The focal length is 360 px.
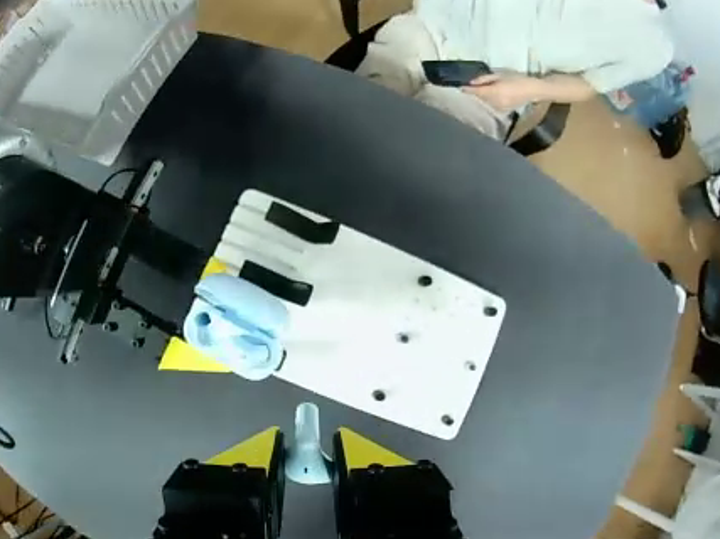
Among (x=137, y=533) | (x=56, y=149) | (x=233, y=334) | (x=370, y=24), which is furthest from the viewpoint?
(x=370, y=24)

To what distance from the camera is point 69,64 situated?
0.336 metres

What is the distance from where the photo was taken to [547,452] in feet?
1.193

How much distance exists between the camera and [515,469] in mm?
354

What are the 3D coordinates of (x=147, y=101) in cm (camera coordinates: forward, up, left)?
(34.3, 21.3, 24.8)

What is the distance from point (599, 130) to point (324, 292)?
1.848 metres

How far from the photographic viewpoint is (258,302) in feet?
0.502

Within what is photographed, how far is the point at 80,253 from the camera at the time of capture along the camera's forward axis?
5.98 inches

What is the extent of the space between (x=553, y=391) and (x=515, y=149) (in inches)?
23.21

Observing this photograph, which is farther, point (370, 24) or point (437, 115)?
point (370, 24)

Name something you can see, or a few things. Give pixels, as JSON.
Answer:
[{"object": "small white earbud", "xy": [304, 430]}]

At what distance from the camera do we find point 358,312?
0.342 metres

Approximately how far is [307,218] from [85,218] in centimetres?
20.6

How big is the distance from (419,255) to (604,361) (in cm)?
30.7

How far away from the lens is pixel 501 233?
387 mm

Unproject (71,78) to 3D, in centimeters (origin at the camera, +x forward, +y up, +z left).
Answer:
(33.4, 29.8, 40.1)

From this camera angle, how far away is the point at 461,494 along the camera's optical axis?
34.0 centimetres

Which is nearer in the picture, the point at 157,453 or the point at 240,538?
the point at 240,538
